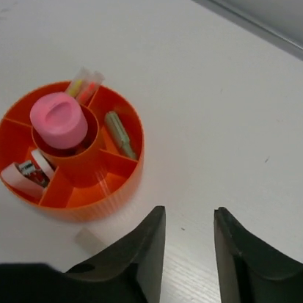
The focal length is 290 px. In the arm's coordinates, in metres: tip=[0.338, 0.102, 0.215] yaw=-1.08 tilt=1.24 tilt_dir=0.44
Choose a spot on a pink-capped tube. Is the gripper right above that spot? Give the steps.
Pink-capped tube: at (59, 120)
Spot straight below the gripper: (165, 256)
Offset right in the image ≈ -0.099 m
Offset up in the image ≈ 0.094 m
Image right, in the arm's axes = (cos(yaw), sin(yaw)) = (cos(-1.08), sin(-1.08)) = (0.471, -0.882)
Image up, in the arm's axes = (-sin(yaw), cos(yaw)) = (0.882, 0.471)
Move = offset right × image right + offset up × image up = -0.099 × (0.471, -0.882) + 0.094 × (0.882, 0.471) = (0.036, 0.132) m
Goal = tip + move = (0.338, 0.102) + (0.036, 0.132) = (0.374, 0.234) m
Distance to move = √(0.036² + 0.132²) = 0.137 m
Lined up (within 0.02 m)? 0.137 ≥ 0.02, so no
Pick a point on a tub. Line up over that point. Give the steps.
Tub: at (105, 203)
Spot straight below the gripper: (165, 256)
Offset right in the image ≈ -0.065 m
Offset up in the image ≈ 0.043 m
Image right, in the arm's axes = (cos(yaw), sin(yaw)) = (cos(-1.08), sin(-1.08)) = (0.471, -0.882)
Image up, in the arm's axes = (-sin(yaw), cos(yaw)) = (0.882, 0.471)
Move = offset right × image right + offset up × image up = -0.065 × (0.471, -0.882) + 0.043 × (0.882, 0.471) = (0.007, 0.078) m
Goal = tip + move = (0.338, 0.102) + (0.007, 0.078) = (0.345, 0.180) m
Distance to move = √(0.007² + 0.078²) = 0.078 m
Lined up before moving (within 0.02 m)? 0.078 ≥ 0.02, so no
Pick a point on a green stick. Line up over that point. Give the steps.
Green stick: at (120, 134)
Spot straight below the gripper: (165, 256)
Offset right in the image ≈ -0.061 m
Offset up in the image ≈ 0.136 m
Image right, in the arm's axes = (cos(yaw), sin(yaw)) = (cos(-1.08), sin(-1.08)) = (0.471, -0.882)
Image up, in the arm's axes = (-sin(yaw), cos(yaw)) = (0.882, 0.471)
Move = offset right × image right + offset up × image up = -0.061 × (0.471, -0.882) + 0.136 × (0.882, 0.471) = (0.091, 0.118) m
Goal = tip + move = (0.338, 0.102) + (0.091, 0.118) = (0.429, 0.220) m
Distance to move = √(0.091² + 0.118²) = 0.149 m
Lined up before moving (within 0.02 m)? 0.149 ≥ 0.02, so no
